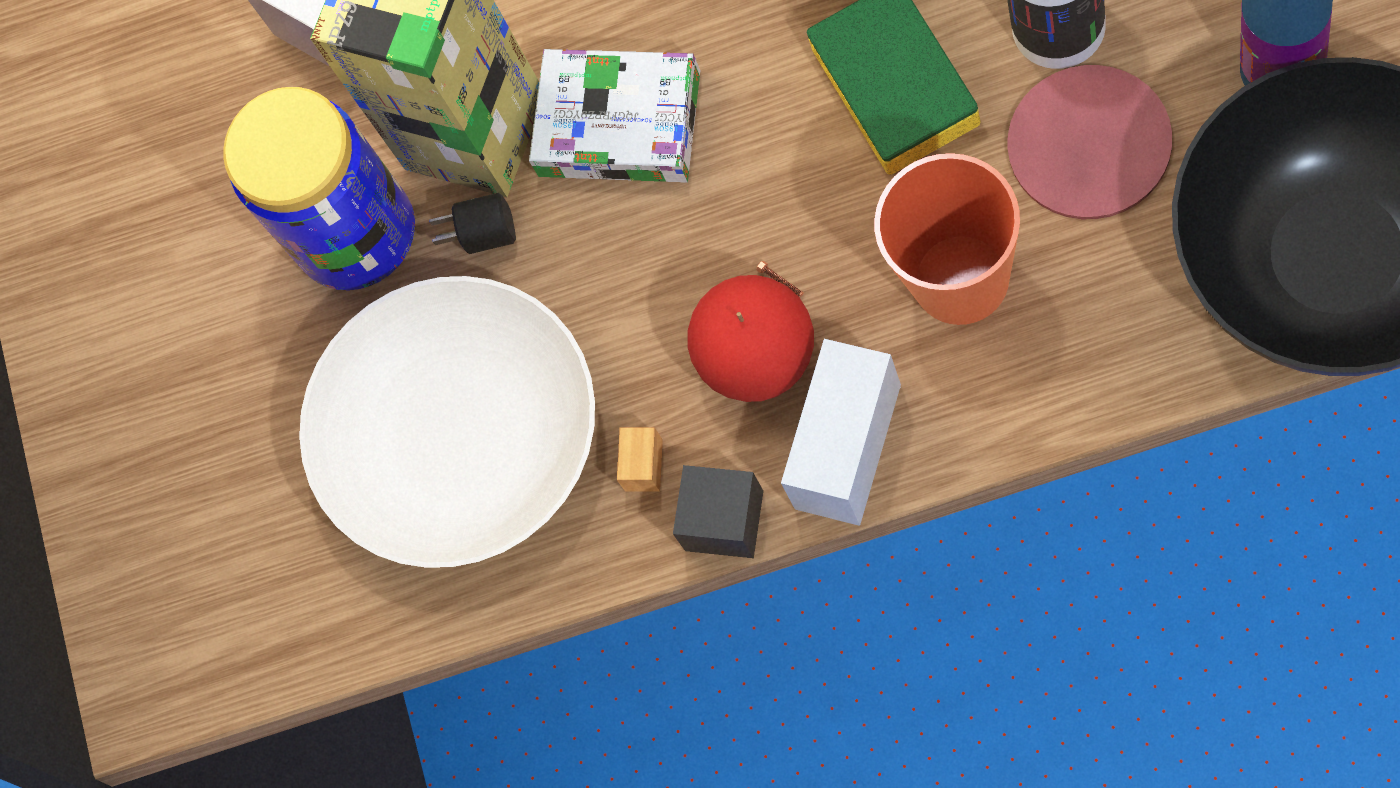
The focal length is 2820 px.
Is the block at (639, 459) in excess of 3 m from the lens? No.
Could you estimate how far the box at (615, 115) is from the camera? 1.66 m.
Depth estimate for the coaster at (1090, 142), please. 1.63 m.
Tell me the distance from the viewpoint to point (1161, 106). 1.63 m.
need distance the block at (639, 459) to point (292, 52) 0.36 m.
